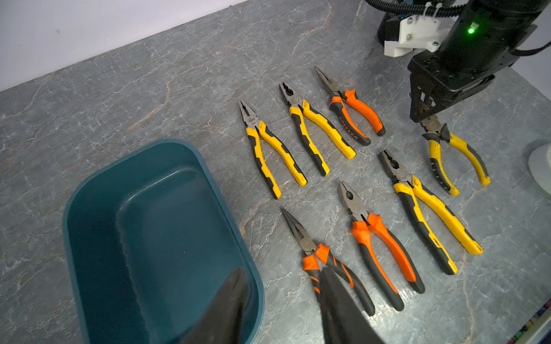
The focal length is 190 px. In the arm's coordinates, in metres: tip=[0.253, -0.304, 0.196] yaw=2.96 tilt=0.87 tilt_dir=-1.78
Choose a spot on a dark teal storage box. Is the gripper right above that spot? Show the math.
Dark teal storage box: at (155, 246)
Going straight down, the gripper lands at: (275, 265)
Error right in the picture ≈ -0.165 m
Error up in the picture ≈ 0.023 m
Picture right, in the arm's axes = (cos(yaw), sin(yaw)) = (cos(2.96), sin(2.96)) = (-0.984, 0.181)
Picture up, in the arm's axes = (-sin(yaw), cos(yaw)) = (-0.181, -0.984)
Move = error right × picture right + error up × picture up = -0.165 × (-0.984, 0.181) + 0.023 × (-0.181, -0.984) = (0.158, -0.052) m
Target = tip + move = (0.253, -0.304) + (0.158, -0.052) = (0.411, -0.356) m
Distance to move = √(0.158² + (-0.052)²) = 0.166 m
Lined up (within 0.02 m)? 0.166 ≥ 0.02, so no
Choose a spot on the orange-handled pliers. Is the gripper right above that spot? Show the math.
Orange-handled pliers: at (368, 222)
Going straight down, the gripper lands at: (275, 265)
Error right in the picture ≈ 0.129 m
Error up in the picture ≈ 0.050 m
Picture right, in the arm's axes = (cos(yaw), sin(yaw)) = (cos(2.96), sin(2.96)) = (-0.984, 0.181)
Picture up, in the arm's axes = (-sin(yaw), cos(yaw)) = (-0.181, -0.984)
Move = error right × picture right + error up × picture up = 0.129 × (-0.984, 0.181) + 0.050 × (-0.181, -0.984) = (-0.136, -0.026) m
Target = tip + move = (0.253, -0.304) + (-0.136, -0.026) = (0.117, -0.330) m
Distance to move = √((-0.136)² + (-0.026)²) = 0.138 m
Lined up (within 0.02 m)? 0.138 ≥ 0.02, so no
